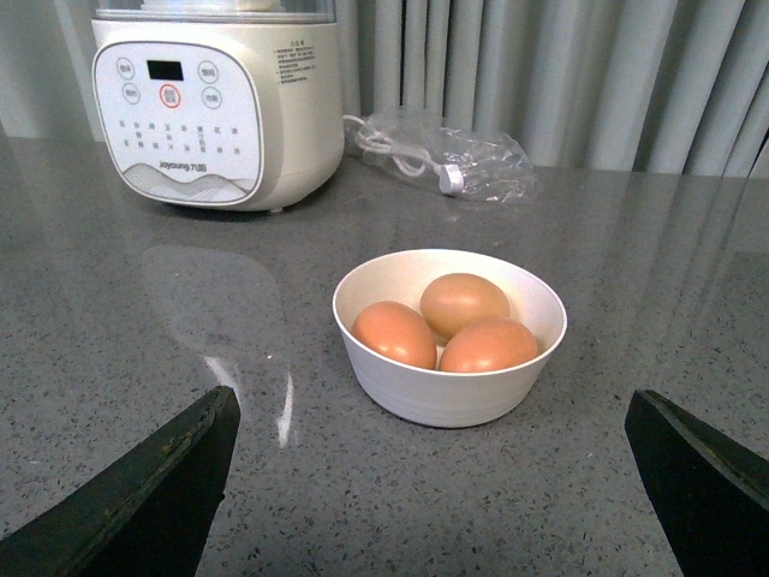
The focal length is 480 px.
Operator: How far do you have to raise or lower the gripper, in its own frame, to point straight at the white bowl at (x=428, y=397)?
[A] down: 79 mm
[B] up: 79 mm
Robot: [A] down: 79 mm
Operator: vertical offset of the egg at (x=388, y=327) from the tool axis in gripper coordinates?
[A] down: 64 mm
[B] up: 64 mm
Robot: [A] down: 64 mm
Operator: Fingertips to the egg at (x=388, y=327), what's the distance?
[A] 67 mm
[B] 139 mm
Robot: [B] 139 mm
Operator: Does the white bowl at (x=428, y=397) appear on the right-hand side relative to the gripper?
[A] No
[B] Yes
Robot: [B] Yes
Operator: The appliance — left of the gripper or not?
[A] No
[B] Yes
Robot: [B] Yes
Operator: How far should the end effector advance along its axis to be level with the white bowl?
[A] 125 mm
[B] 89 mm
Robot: [B] 89 mm
